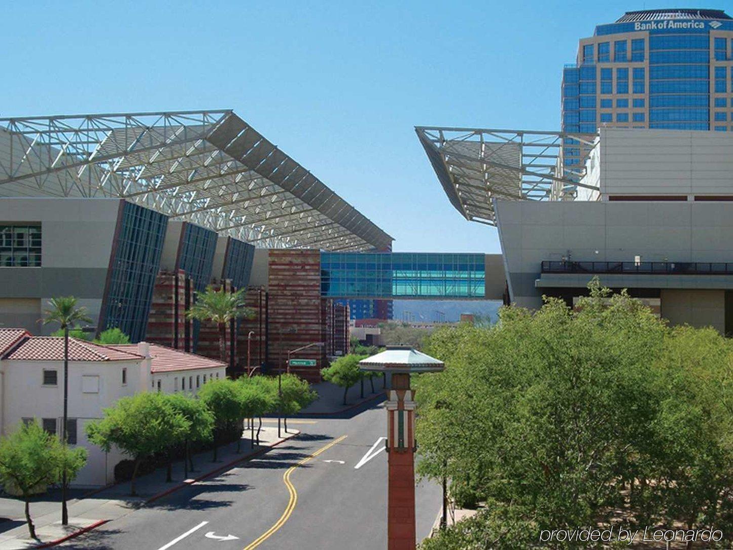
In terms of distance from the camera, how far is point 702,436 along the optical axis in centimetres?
2727

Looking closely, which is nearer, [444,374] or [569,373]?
[569,373]

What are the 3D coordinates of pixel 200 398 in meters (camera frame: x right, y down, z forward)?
(-10.50, 7.80, 62.59)

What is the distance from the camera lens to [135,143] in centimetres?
7862

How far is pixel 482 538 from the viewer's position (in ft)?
83.5

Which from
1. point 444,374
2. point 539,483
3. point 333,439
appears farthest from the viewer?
point 333,439

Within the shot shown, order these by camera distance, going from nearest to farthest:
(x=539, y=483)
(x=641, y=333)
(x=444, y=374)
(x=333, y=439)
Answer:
1. (x=539, y=483)
2. (x=641, y=333)
3. (x=444, y=374)
4. (x=333, y=439)

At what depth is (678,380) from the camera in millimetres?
28283

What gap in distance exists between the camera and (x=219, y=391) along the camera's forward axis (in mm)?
62560

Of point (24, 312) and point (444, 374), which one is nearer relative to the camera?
point (444, 374)

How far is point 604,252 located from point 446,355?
30.5 m

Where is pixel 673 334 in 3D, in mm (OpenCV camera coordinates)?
(16175, 3115, 52254)

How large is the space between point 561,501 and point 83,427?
111 ft

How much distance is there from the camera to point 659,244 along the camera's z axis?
245ft

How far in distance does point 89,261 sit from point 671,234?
4508cm

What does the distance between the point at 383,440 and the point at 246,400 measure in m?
11.6

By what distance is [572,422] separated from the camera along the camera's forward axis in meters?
27.0

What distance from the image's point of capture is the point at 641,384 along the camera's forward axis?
88.3 feet

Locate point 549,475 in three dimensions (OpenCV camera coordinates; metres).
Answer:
(4.96, 5.42, 26.83)

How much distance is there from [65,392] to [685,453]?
2899 cm

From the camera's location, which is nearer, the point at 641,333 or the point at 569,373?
the point at 569,373

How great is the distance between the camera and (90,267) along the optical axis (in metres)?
78.1

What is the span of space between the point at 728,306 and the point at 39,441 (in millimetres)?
56016
